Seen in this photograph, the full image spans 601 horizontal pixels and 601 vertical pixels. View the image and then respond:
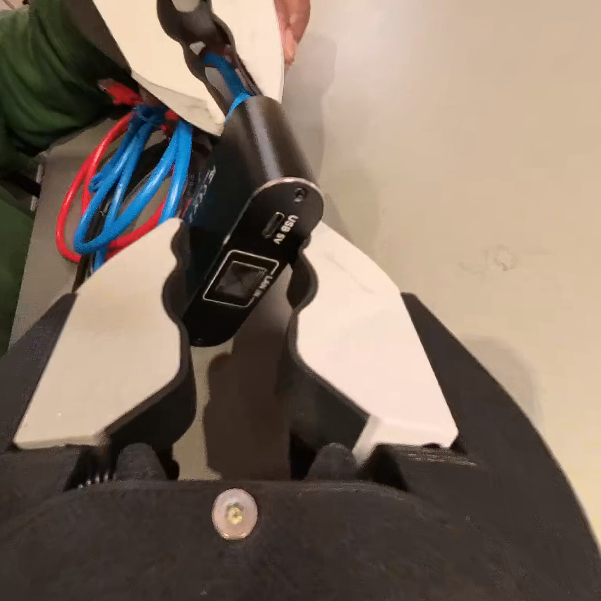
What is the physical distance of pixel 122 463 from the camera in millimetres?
59

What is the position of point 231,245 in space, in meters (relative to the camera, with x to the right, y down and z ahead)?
(-0.020, -0.017, 0.108)

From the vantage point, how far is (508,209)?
6.53 inches

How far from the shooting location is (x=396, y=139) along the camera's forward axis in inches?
7.72

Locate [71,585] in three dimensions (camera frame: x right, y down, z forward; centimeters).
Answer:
(-2.6, 3.2, 4.5)

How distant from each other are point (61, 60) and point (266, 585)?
375 millimetres

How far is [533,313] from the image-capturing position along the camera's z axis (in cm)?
15.2

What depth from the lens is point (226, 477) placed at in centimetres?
17.5

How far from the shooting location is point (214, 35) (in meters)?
0.178

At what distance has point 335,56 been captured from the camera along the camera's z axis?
0.232m

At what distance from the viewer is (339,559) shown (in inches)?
2.04

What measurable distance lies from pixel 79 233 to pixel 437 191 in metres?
0.198

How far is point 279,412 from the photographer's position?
175mm

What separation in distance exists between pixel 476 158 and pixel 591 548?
0.155m

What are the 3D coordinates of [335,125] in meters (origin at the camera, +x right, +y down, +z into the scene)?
(0.019, -0.102, 0.214)
